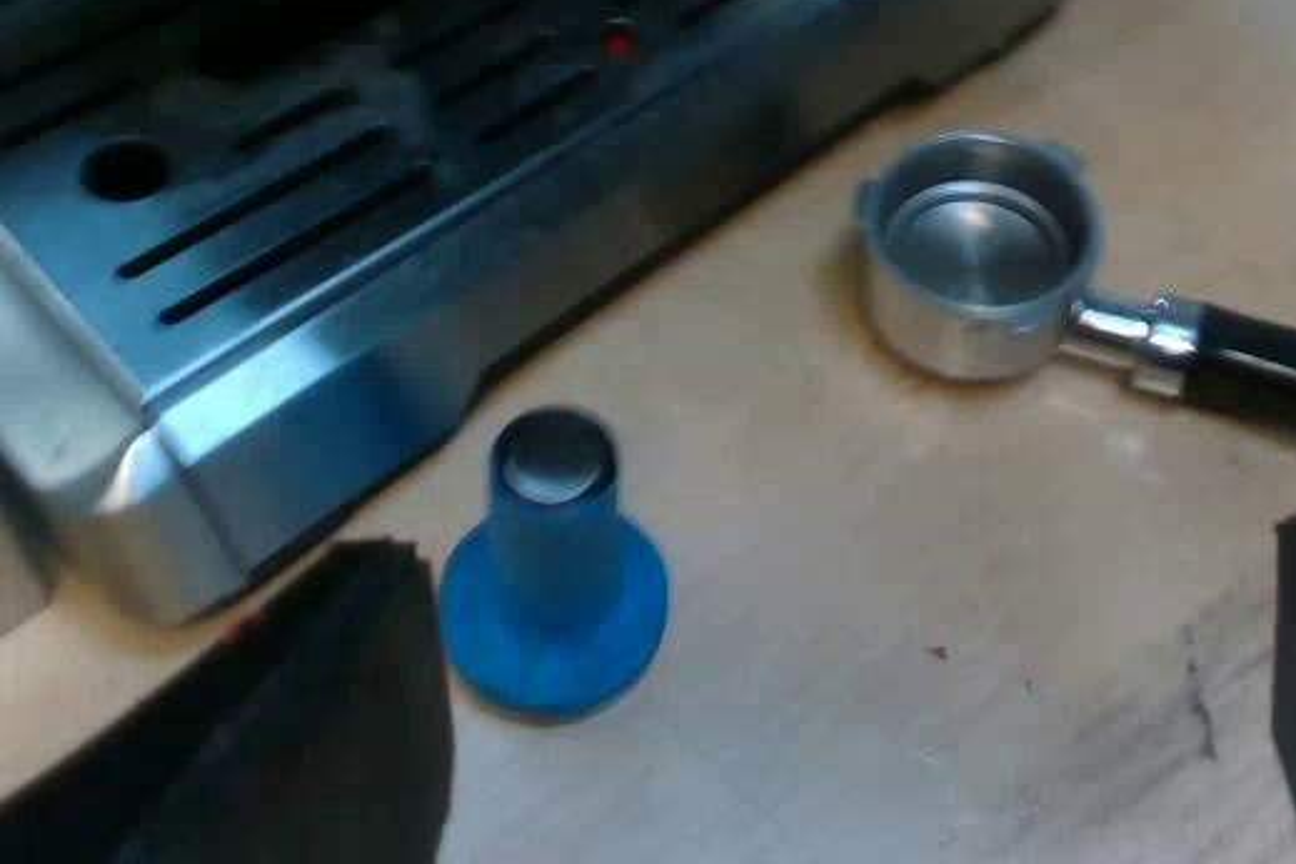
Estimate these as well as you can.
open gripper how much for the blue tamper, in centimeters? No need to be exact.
Approximately 5 cm

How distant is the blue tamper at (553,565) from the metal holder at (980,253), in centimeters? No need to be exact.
Approximately 15 cm

